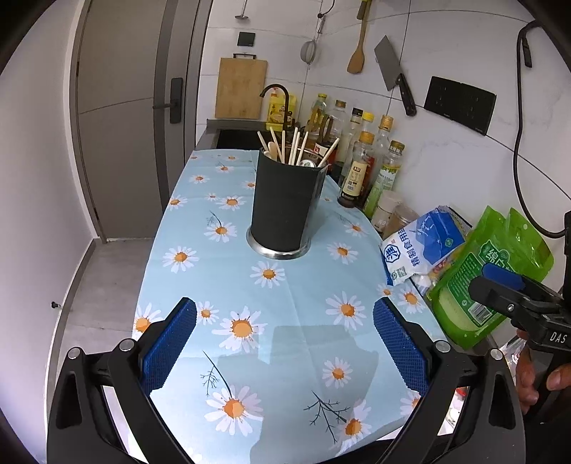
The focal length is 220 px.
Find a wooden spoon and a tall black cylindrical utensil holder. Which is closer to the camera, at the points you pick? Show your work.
Wooden spoon: at (355, 65), depth ≈ 55.6 cm
Tall black cylindrical utensil holder: at (286, 195), depth ≈ 30.5 cm
Compare the depths: 30.5 < 55.6
Answer: tall black cylindrical utensil holder
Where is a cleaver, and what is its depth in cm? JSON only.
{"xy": [389, 65], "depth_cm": 41.2}
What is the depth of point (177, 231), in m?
0.378
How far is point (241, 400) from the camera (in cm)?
18.7
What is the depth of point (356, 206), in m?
0.561
